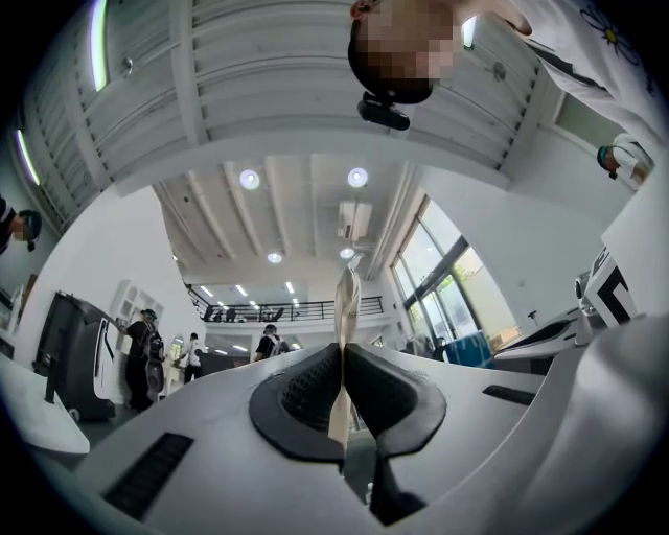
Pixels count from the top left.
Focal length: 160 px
Input: Give the depth of the surface at 461,348 relative to the camera.
Output: 167.7 centimetres.
Input: What's the z-distance of the surface at 428,136 from the camera?
Output: 114.0 centimetres.
Input: whats closer to the camera the surface at 469,345 or the surface at 346,137
Output: The surface at 346,137.
Input: The surface at 255,136 — depth?
Output: 102.2 centimetres.
Input: Checking: how far is the surface at 399,149 from my camera right now?
Output: 117.6 centimetres.
